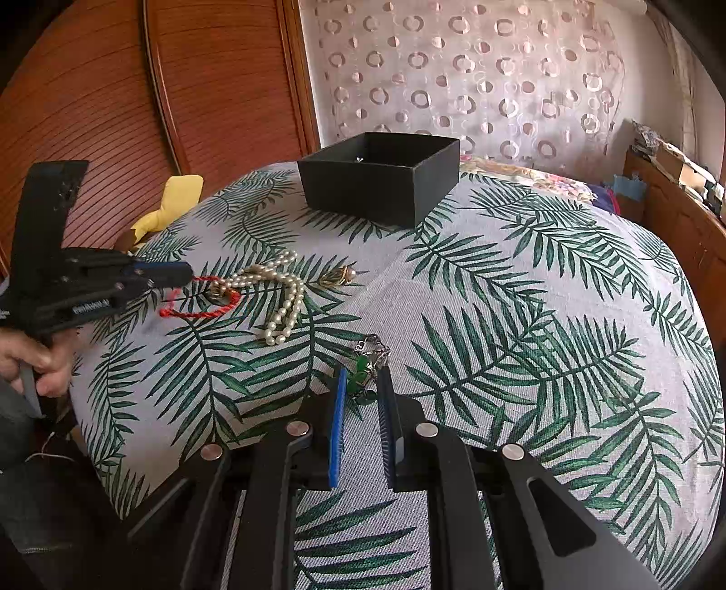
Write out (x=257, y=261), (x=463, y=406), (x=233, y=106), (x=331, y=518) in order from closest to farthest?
1. (x=331, y=518)
2. (x=463, y=406)
3. (x=257, y=261)
4. (x=233, y=106)

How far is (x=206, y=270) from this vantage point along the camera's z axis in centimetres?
23.4

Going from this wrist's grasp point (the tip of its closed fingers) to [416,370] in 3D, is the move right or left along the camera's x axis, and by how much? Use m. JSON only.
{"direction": "right", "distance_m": 0.027}

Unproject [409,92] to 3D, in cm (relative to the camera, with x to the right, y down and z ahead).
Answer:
(34.4, -155.5, 158.9)

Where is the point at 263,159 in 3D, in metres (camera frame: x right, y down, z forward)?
(-0.437, -0.648, 1.065)

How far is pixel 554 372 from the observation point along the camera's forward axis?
12.3 centimetres

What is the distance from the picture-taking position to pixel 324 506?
9.6 centimetres

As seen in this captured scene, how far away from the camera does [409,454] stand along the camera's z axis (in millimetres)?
75

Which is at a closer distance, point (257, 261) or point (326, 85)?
point (257, 261)

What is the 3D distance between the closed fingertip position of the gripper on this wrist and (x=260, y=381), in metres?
0.060

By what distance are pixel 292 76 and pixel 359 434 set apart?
1.489 metres

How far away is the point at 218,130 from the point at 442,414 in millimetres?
1140

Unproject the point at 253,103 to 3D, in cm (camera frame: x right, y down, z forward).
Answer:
(-45.7, -85.3, 88.9)

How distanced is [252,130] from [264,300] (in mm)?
1122

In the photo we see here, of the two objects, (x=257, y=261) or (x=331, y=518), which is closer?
(x=331, y=518)

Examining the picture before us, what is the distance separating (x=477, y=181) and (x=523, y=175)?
3.429 ft

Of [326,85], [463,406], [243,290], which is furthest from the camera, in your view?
[326,85]

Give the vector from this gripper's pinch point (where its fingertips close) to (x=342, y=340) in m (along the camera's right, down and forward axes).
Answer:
(-0.012, -0.017, 0.030)

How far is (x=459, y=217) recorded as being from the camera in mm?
240

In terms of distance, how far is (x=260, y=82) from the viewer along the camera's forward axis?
861 millimetres

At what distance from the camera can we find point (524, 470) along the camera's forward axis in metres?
0.057

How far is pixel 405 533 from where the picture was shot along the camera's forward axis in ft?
0.276

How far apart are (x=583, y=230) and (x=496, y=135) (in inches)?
74.74

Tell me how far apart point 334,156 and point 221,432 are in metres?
0.288

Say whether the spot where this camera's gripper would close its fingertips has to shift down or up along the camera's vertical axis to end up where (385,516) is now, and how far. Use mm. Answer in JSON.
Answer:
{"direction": "down", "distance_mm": 50}

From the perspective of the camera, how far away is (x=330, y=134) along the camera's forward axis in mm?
2064

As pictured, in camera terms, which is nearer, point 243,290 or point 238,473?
point 238,473
